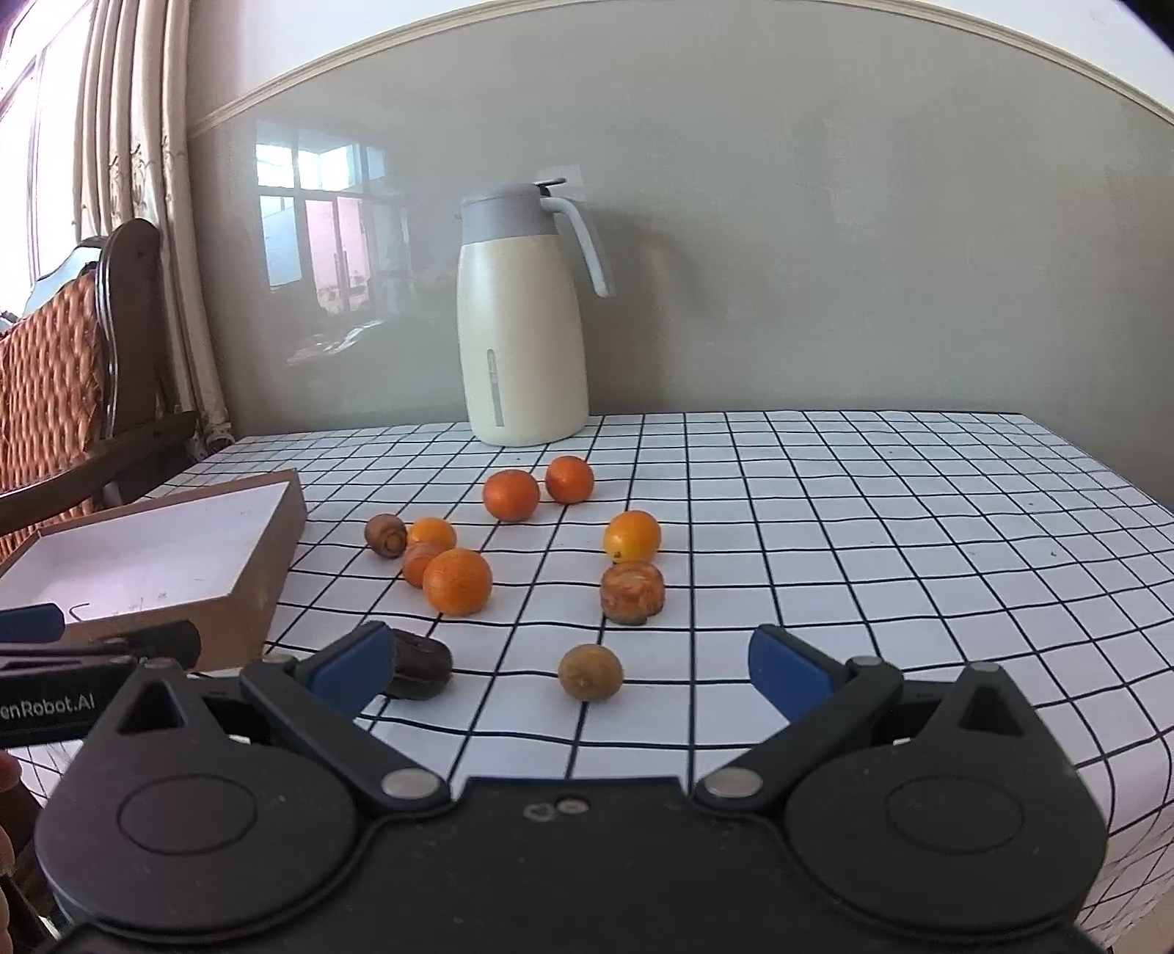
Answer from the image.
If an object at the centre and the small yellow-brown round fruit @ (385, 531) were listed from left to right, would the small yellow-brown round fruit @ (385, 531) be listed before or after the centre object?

before

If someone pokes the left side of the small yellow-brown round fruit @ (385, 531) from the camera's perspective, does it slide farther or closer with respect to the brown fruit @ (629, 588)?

closer

